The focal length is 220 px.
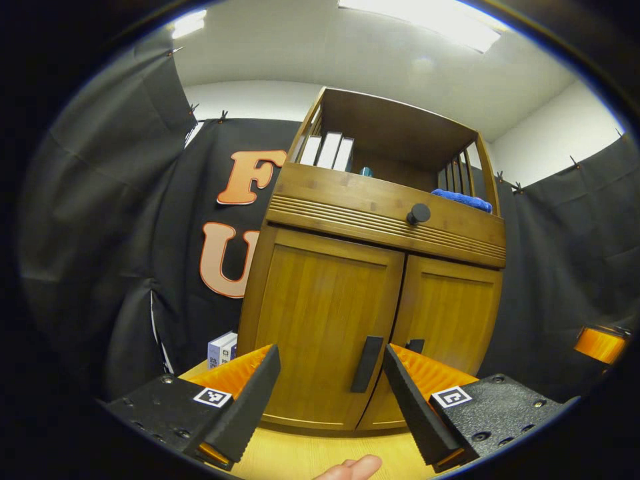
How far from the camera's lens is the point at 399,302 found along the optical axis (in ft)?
1.221

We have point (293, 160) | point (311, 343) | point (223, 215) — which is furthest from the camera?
point (223, 215)

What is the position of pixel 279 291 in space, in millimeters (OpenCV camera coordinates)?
(-73, 103, 363)

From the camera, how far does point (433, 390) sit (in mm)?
67

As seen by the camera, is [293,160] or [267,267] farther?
[293,160]

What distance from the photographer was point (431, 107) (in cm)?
157.9

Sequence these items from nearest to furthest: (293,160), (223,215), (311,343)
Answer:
(311,343) < (293,160) < (223,215)

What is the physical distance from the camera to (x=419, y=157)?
79.1 cm

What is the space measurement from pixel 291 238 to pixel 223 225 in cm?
55.8

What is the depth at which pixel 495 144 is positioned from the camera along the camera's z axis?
1.609 meters

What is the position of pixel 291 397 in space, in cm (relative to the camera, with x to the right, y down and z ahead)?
(-6.7, 36.7, 32.4)

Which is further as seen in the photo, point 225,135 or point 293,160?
point 225,135

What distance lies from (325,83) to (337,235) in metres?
2.252

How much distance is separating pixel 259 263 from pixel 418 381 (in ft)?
1.093

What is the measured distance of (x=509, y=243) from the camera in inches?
31.84

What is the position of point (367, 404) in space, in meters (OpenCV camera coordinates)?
(0.097, 0.410, 0.326)

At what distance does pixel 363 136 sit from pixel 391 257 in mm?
653

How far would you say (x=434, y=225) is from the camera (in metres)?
0.393

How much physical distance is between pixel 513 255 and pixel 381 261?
100.9 centimetres

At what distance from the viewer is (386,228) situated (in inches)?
15.34

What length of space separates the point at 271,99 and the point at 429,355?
2.292m

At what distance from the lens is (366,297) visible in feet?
1.210

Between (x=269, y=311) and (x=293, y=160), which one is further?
(x=293, y=160)
